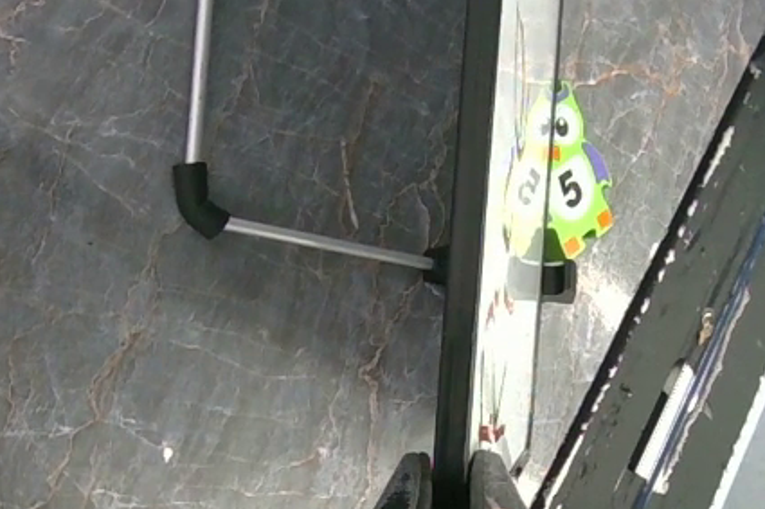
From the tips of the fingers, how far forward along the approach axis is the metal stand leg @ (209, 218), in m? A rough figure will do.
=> 0.13 m
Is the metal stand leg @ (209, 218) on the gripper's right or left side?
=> left
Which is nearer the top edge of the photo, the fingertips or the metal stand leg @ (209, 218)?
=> the metal stand leg @ (209, 218)
